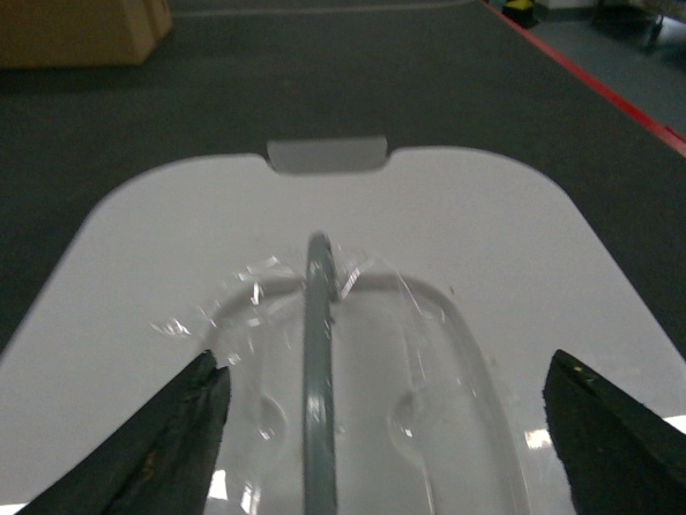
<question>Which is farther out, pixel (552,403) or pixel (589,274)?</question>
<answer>Pixel (589,274) is the farther one.</answer>
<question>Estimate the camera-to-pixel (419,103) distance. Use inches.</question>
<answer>Depth: 28.9 inches.</answer>
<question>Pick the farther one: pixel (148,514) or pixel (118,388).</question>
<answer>Pixel (118,388) is further away.</answer>
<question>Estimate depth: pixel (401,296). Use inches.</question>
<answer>7.1 inches from the camera.</answer>
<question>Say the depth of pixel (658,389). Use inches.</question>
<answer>Looks like 6.0 inches.</answer>
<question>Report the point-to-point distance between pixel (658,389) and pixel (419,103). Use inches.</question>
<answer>I'd say 25.6 inches.</answer>
